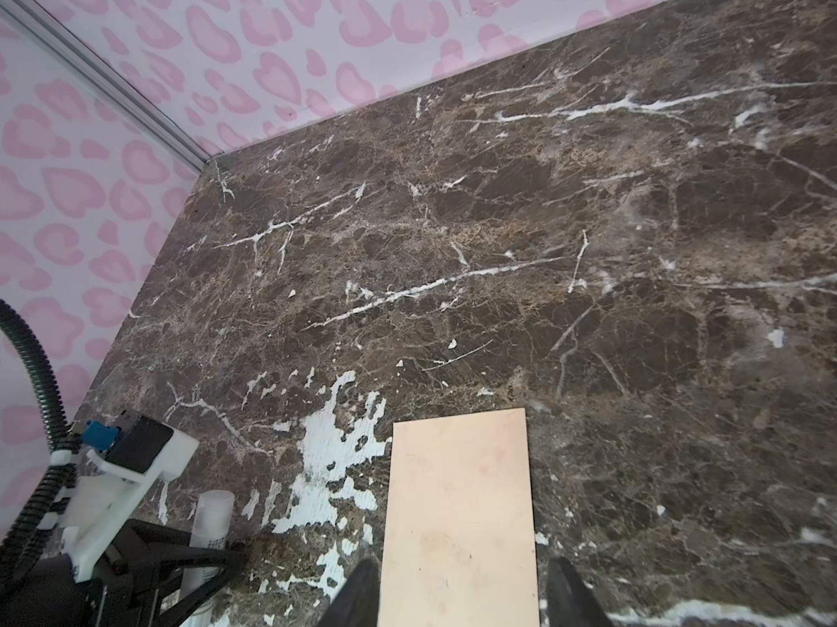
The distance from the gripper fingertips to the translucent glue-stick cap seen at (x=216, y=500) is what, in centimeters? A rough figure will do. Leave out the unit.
30
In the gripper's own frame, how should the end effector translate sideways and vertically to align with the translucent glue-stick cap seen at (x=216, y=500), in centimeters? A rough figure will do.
left 20 / down 16
